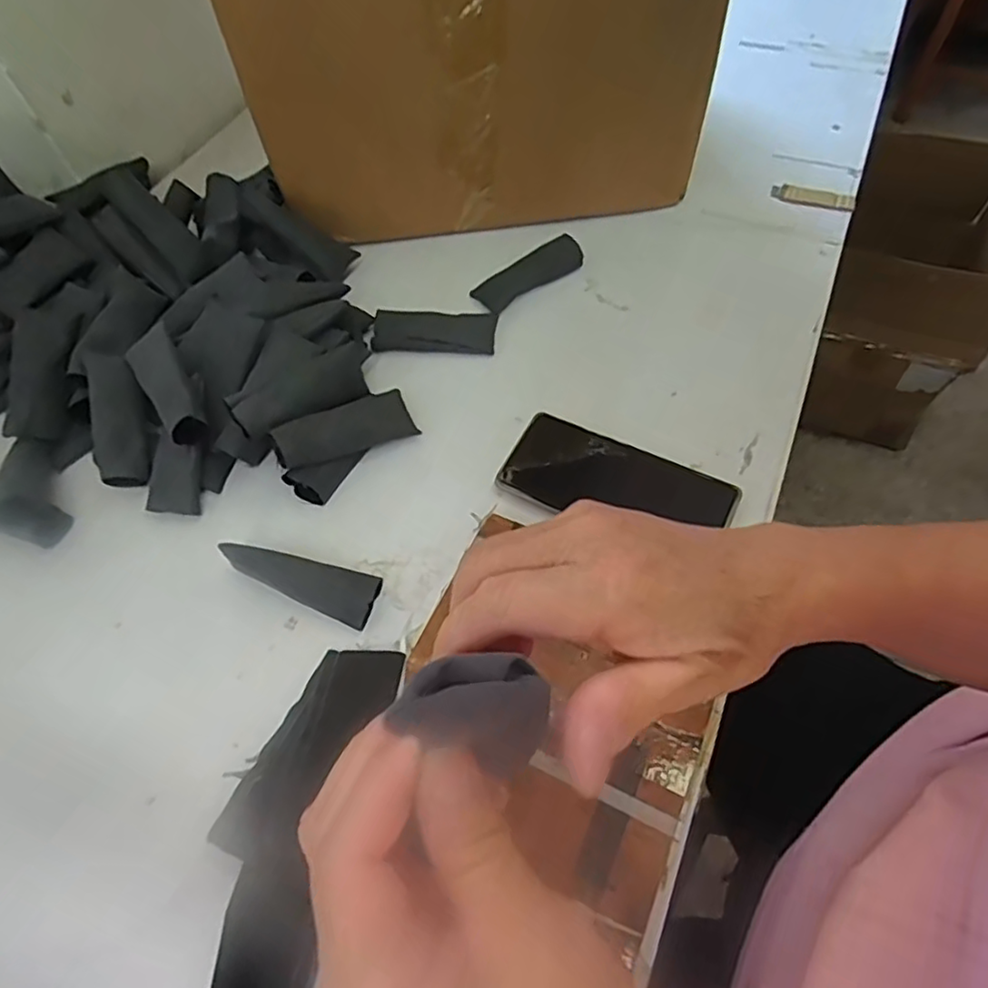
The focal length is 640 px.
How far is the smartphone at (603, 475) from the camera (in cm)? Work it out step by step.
Edges: (513, 447), (725, 527)
Actual size across the view ~ 16.4 cm
Apparent size = sqrt((725 - 513)**2 + (527 - 447)**2) = 227 px
Depth = focal length * actual size / apparent size = 640 * 16.4 / 227 = 46.2 cm
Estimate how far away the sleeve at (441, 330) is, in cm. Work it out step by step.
Edges: (372, 330), (495, 334)
Actual size across the view ~ 10.5 cm
Apparent size = sqrt((495 - 372)**2 + (334 - 330)**2) = 123 px
Depth = focal length * actual size / apparent size = 640 * 10.5 / 123 = 54.6 cm
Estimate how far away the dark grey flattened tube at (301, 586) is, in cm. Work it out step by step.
Edges: (220, 543), (372, 610)
Actual size across the view ~ 11.1 cm
Apparent size = sqrt((372 - 220)**2 + (610 - 543)**2) = 166 px
Depth = focal length * actual size / apparent size = 640 * 11.1 / 166 = 42.8 cm
